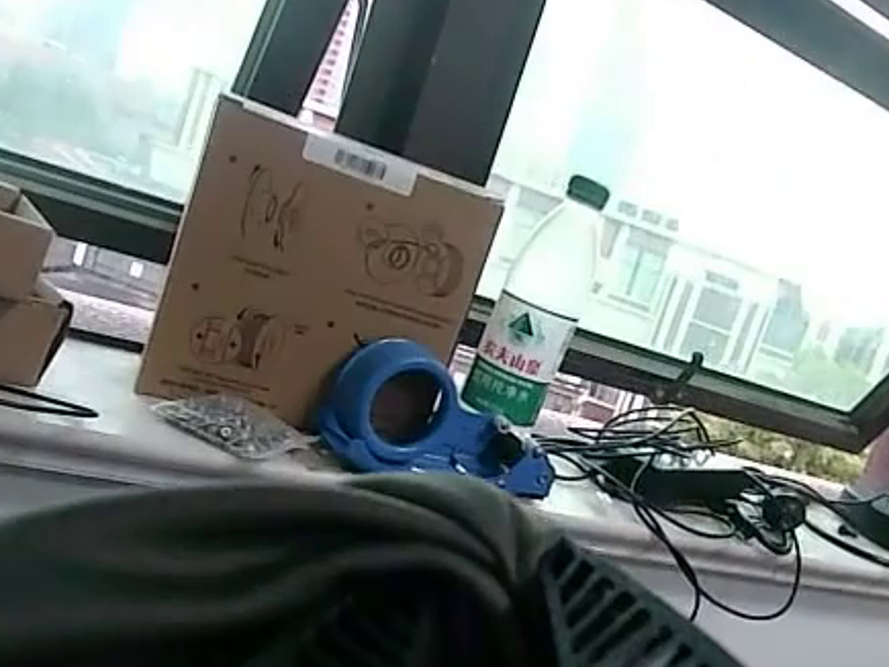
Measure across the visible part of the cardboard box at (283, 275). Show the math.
Real span: about 18.8 cm
Endpoints: (176, 240), (456, 333)
Span in the image = sqrt((456 - 176)^2 + (333 - 240)^2) = 295 px
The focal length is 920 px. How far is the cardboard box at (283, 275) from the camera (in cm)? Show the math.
Distance = focal length * real span / span in the image = 920 * 18.8 / 295 = 58.6 cm
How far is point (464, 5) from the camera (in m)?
0.687
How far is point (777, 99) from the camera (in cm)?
92.2
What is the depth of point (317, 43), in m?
0.690
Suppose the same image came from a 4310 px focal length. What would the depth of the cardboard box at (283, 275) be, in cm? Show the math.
Distance = focal length * real span / span in the image = 4310 * 18.8 / 295 = 274.7 cm
